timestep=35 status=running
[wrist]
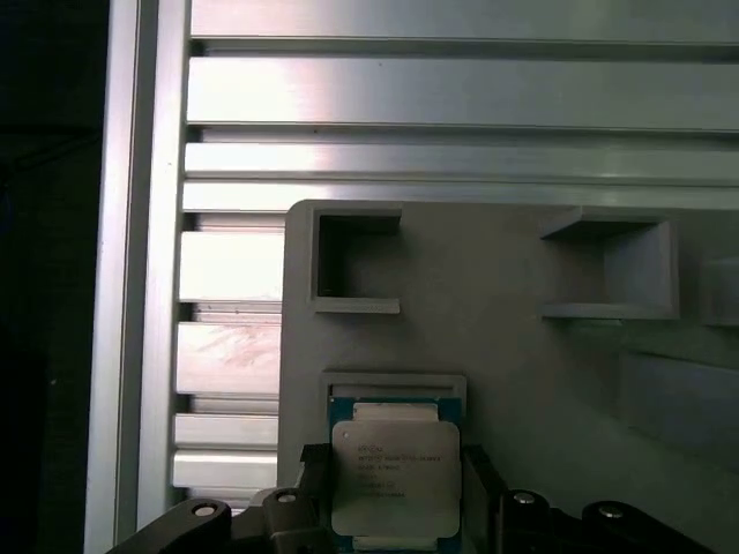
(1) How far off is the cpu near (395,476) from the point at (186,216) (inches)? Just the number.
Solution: 5.6
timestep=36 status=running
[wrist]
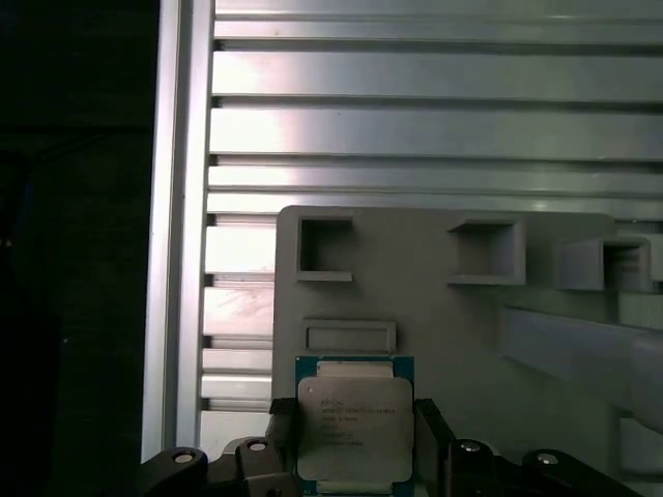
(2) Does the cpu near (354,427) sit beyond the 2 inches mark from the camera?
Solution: Yes
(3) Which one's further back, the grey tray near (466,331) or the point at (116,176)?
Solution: point at (116,176)
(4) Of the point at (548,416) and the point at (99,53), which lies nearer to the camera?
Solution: point at (548,416)
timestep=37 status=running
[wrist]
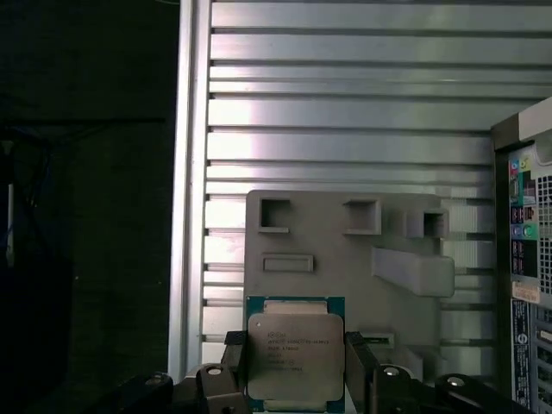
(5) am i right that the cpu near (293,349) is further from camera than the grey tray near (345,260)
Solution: No
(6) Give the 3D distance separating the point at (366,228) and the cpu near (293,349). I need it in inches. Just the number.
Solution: 10.0
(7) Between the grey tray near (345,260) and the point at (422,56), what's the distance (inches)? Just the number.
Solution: 10.1
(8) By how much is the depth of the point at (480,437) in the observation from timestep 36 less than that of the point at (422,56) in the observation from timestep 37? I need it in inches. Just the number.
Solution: 5.7
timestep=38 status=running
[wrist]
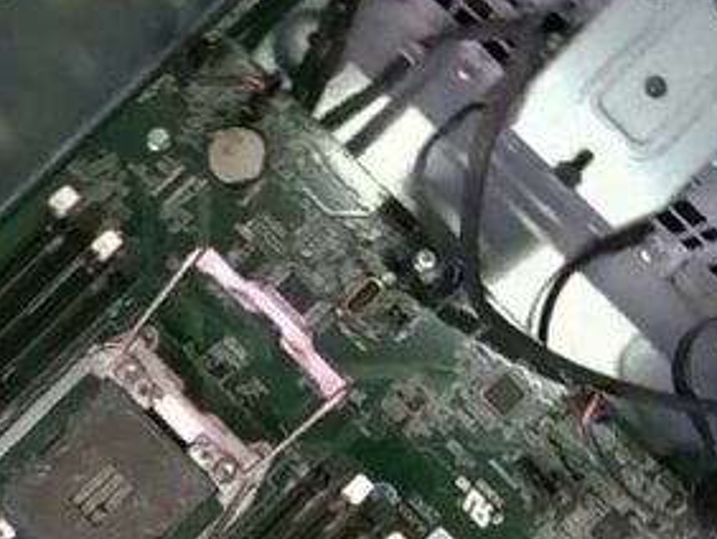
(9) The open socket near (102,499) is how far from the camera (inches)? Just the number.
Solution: 12.7
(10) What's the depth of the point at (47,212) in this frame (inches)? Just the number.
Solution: 13.0
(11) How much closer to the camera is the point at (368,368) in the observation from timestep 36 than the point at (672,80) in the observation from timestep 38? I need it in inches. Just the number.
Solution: 5.4
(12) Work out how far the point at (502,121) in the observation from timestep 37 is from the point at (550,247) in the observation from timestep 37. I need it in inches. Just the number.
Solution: 6.2
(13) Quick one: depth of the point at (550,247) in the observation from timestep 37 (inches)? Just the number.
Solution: 12.4
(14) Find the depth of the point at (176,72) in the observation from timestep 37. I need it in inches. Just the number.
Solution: 49.6
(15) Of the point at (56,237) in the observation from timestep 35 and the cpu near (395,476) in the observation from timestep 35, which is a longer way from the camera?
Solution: point at (56,237) in the observation from timestep 35
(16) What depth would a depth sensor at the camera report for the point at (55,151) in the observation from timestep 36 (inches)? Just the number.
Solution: 40.8
